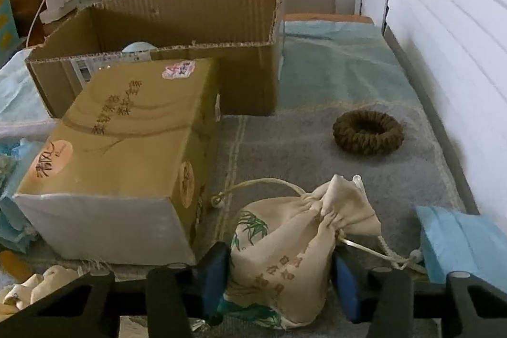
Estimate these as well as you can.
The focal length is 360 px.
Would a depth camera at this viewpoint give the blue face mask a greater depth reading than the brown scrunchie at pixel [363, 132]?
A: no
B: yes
A
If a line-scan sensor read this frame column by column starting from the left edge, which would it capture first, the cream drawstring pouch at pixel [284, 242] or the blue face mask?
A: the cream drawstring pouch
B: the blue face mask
A
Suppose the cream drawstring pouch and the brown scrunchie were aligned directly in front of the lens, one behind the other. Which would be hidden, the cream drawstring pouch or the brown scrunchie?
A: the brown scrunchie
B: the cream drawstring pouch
A
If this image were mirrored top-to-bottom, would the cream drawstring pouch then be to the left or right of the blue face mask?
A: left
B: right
A
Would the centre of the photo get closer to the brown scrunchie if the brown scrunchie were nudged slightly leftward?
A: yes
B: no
A
